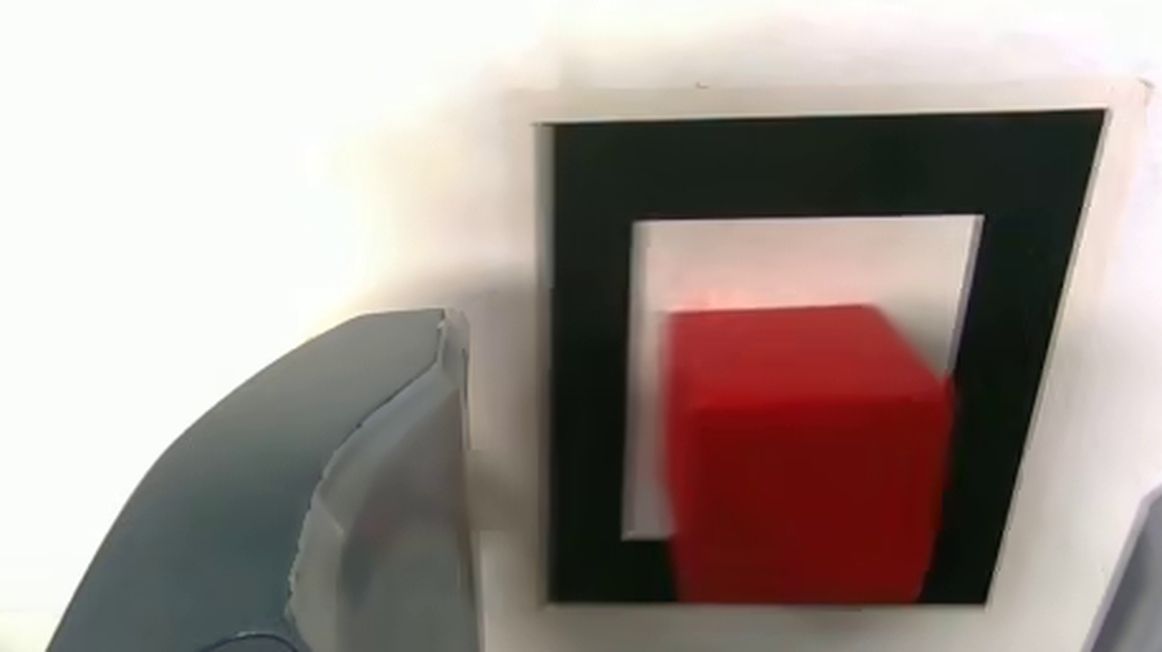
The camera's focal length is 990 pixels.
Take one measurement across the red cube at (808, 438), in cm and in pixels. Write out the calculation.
Physical size ≈ 5.4 cm
Endpoints: (808, 309), (808, 602)
Apparent size = 602 − 309 = 293 px
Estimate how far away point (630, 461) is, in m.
0.205
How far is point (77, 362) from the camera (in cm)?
20.5
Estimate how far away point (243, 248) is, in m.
0.191
